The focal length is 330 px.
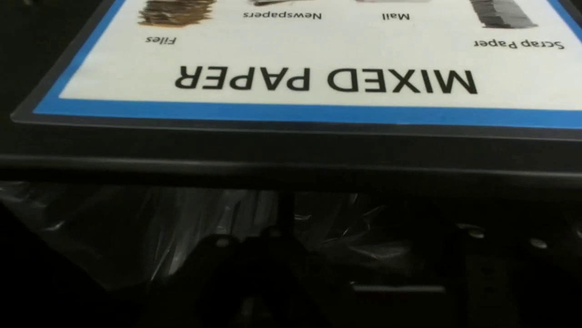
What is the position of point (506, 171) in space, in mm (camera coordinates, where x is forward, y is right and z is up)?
(134, 86, -2)

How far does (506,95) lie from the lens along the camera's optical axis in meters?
0.158

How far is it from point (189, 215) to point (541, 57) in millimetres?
395

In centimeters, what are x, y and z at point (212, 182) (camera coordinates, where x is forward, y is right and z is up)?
(14.7, -3.5, -0.7)

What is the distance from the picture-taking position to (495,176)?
0.134 m

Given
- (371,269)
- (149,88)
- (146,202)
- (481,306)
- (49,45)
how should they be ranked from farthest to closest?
(371,269)
(146,202)
(49,45)
(149,88)
(481,306)

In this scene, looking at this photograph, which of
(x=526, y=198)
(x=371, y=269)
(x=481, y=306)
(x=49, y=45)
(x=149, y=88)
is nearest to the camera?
(x=481, y=306)

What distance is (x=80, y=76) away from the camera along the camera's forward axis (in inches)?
6.67

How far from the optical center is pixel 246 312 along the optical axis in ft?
1.530

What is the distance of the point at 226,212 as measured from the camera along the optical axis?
0.510 m

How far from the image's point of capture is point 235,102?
15.7 cm

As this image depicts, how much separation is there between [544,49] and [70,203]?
1.048 ft

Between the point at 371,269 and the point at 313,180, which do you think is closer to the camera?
the point at 313,180

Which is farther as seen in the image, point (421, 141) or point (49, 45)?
point (49, 45)

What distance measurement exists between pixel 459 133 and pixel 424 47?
62 mm

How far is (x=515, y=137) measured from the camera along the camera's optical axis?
0.470ft

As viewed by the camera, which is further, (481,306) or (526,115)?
(526,115)

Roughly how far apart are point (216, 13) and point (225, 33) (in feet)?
0.074

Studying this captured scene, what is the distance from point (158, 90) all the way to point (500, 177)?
0.516ft

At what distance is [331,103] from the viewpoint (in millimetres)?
156

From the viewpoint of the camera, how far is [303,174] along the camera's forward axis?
0.454 ft

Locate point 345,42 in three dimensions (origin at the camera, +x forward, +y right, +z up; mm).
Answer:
(185, 29, 68)

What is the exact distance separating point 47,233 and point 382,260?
1.321ft
